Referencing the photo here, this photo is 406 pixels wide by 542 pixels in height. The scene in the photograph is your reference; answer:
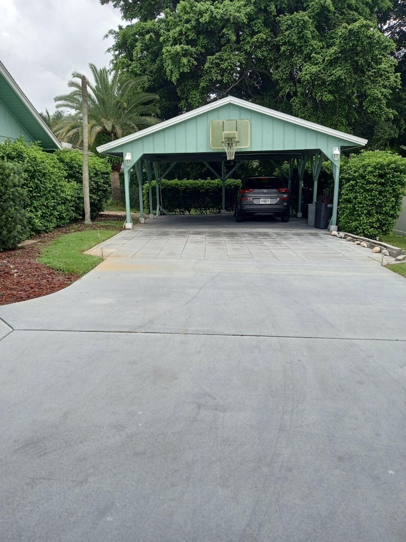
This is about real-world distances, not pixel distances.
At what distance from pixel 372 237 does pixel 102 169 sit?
1020cm

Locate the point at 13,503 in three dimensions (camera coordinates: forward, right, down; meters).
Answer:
(2.23, -0.98, 1.19)

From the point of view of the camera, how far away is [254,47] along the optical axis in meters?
20.5

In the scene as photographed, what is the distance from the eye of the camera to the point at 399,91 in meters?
22.9

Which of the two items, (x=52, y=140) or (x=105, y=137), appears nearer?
(x=52, y=140)

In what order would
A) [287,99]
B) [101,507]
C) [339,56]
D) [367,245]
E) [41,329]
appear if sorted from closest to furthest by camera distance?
[101,507]
[41,329]
[367,245]
[339,56]
[287,99]

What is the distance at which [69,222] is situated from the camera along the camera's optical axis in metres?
15.0

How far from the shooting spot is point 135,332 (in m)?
4.65

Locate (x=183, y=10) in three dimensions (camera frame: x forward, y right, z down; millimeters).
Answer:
(20250, -902, -12130)

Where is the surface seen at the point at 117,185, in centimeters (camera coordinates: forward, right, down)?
(2681, -527, -525)

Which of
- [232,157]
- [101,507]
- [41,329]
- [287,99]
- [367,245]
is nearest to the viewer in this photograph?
[101,507]

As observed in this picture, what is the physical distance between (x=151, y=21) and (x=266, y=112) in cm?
1239

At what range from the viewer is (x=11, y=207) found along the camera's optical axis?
9.13 meters

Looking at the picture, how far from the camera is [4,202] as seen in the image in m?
9.02

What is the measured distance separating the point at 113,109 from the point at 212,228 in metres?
12.3

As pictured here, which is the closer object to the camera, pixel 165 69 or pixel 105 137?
pixel 165 69

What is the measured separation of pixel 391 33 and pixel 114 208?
19.1 meters

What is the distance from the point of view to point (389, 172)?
11.5 metres

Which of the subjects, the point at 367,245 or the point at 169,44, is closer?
the point at 367,245

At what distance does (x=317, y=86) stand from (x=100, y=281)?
1620 cm

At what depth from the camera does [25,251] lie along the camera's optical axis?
9344 millimetres

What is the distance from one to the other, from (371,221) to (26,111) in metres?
11.4

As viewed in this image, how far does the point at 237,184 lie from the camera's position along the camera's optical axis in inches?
879
